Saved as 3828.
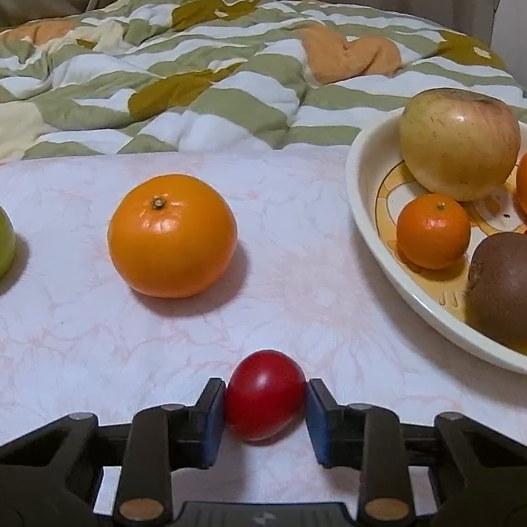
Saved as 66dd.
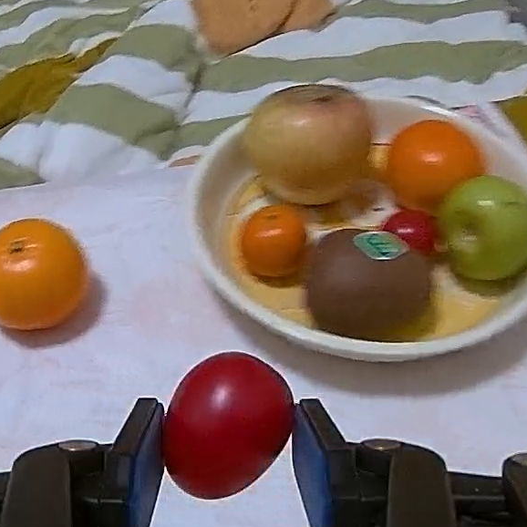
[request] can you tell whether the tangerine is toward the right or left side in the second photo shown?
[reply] Left
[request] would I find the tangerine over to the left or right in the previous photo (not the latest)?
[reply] Left
